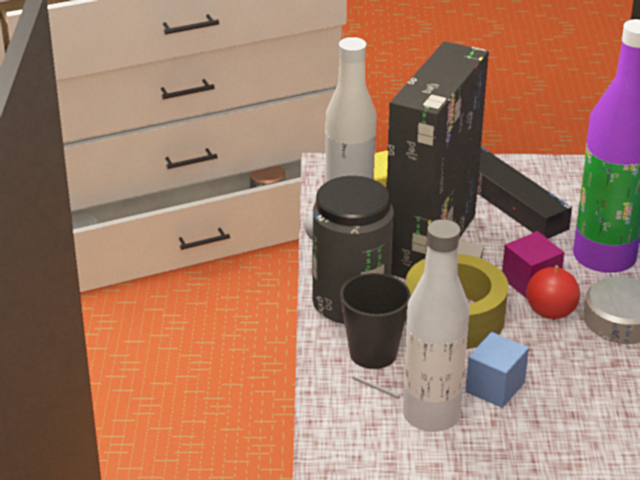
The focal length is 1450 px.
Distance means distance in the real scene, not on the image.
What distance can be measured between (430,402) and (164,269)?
1522 millimetres

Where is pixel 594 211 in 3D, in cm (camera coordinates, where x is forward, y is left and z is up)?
(165.8, -31.4, 3.3)

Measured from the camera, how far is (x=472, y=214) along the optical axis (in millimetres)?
1775

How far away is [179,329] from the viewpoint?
2781 mm

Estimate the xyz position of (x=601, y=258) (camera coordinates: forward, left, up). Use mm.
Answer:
(1687, -327, -22)

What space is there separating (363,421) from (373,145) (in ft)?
1.265

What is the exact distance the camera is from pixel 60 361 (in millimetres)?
1905

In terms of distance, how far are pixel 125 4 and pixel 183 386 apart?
0.695 m

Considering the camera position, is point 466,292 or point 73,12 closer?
point 466,292

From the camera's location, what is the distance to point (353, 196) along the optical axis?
155.7 cm

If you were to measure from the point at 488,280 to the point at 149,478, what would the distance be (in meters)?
1.033

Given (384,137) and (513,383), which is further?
(384,137)

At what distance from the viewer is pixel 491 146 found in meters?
3.330

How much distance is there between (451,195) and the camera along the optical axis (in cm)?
166.9

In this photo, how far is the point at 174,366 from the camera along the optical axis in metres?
2.693

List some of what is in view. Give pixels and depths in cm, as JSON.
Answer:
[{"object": "cup", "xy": [374, 331], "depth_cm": 151.3}, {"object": "box", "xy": [435, 149], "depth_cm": 156.7}]

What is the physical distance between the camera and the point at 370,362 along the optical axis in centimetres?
154.6

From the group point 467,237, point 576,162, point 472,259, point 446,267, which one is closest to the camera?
point 446,267
